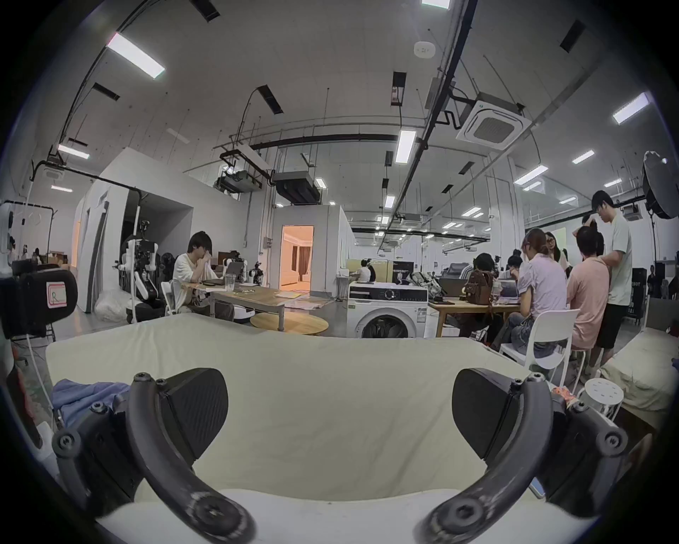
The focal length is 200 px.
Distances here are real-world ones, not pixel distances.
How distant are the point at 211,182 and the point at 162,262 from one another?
380.9 cm

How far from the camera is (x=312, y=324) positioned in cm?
187.4

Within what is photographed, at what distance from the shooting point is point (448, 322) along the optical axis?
2.040m

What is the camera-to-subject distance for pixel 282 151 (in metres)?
5.950

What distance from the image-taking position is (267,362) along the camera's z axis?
717 mm

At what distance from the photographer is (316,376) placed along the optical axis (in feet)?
2.134

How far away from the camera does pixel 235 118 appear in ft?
14.129

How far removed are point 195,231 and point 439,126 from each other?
7.244 metres

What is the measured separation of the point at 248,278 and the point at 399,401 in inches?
141.71

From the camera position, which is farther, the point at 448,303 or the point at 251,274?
the point at 251,274

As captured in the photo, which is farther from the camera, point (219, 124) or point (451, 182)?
point (451, 182)

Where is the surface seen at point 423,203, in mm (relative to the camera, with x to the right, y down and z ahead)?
(3816, -3127, 8350)

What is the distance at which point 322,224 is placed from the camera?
20.888 feet

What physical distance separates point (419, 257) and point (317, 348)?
790.9cm

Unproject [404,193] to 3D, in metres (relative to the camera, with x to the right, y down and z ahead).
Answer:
(2.179, -2.632, 6.178)

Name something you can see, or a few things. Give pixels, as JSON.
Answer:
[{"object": "white stool", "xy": [602, 395]}, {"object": "shirt", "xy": [87, 398]}, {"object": "white chair", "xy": [546, 331]}]

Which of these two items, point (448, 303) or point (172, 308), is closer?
point (448, 303)

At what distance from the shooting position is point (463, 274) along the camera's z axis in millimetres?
1926
